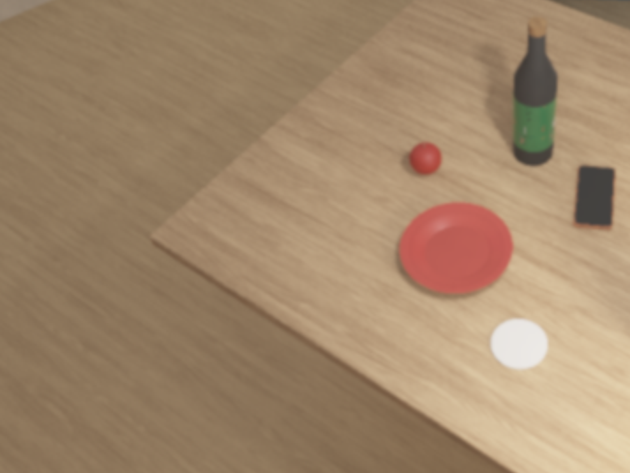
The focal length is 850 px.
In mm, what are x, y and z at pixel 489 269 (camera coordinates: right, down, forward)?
(290, 55, 1395)

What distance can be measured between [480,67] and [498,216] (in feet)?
1.34

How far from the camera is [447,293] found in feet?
4.57

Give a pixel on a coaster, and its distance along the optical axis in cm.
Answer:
[519,345], 130.7 cm

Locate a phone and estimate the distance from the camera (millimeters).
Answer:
(595, 198), 1447 millimeters

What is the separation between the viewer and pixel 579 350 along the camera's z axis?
128.6 centimetres

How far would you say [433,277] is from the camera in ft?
4.61

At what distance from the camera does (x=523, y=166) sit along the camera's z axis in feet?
5.02

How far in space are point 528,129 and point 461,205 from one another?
178 mm

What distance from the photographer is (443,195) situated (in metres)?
1.52

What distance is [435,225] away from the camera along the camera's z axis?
147.4 cm

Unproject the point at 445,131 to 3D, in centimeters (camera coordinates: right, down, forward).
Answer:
(25.2, -20.2, 161.8)

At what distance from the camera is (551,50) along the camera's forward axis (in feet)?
5.61

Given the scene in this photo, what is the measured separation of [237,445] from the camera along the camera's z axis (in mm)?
2179

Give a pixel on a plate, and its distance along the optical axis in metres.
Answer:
(456,247), 1.441 metres
